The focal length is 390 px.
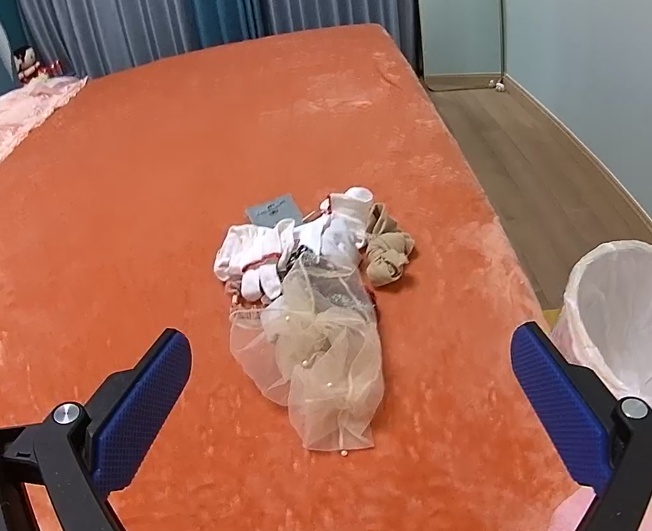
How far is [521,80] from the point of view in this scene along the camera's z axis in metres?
1.742

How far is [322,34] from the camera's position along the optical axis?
134.3 cm

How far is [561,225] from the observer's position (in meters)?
1.143

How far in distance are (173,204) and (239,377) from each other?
1.248 feet

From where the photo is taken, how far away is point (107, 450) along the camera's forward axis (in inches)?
2.81

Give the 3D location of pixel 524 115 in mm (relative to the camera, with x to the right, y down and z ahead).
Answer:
(986, -723, 1675)

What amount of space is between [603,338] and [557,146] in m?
1.287

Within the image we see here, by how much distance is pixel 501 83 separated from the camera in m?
1.925

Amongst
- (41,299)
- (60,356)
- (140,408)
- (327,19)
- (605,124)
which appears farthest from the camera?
(327,19)

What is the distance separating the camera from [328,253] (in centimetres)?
45.9

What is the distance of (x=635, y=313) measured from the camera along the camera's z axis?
0.447 metres

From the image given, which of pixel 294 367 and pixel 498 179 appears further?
pixel 498 179

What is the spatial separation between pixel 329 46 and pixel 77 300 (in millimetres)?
1141

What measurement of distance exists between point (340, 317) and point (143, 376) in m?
0.279

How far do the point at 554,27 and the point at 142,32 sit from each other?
6.996ft

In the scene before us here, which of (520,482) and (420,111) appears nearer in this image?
(520,482)

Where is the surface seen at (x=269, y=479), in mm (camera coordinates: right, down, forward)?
(-53, 199, 323)

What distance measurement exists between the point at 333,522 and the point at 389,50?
123.6cm

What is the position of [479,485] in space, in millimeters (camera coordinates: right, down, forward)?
(129, 198, 289)

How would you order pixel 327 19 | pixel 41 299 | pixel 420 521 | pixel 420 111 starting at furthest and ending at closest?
pixel 327 19, pixel 420 111, pixel 41 299, pixel 420 521

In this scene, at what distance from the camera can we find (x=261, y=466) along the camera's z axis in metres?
0.334

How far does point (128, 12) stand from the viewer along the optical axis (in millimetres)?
1650

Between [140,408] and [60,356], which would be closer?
[140,408]
